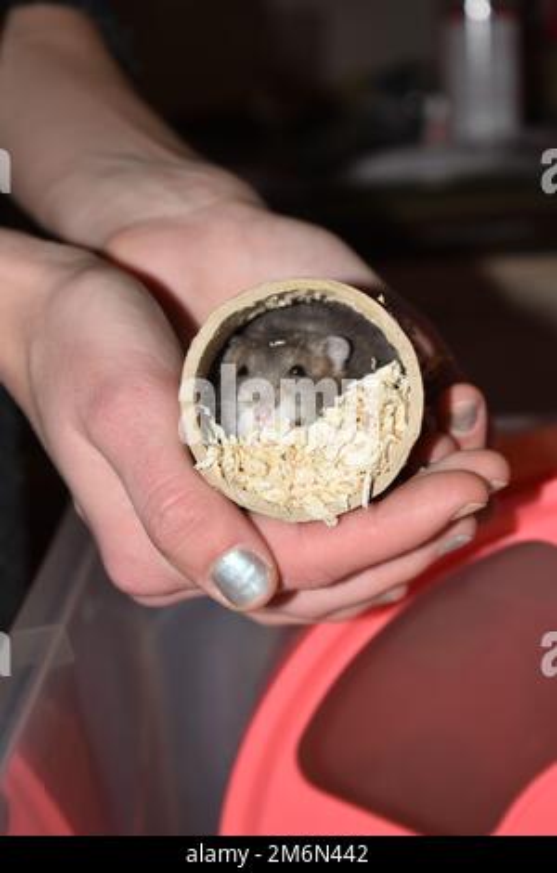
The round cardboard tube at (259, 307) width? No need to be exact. 0.05 m.
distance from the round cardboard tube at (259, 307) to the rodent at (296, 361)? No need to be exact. 0.02 m.
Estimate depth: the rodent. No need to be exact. 0.46 m.
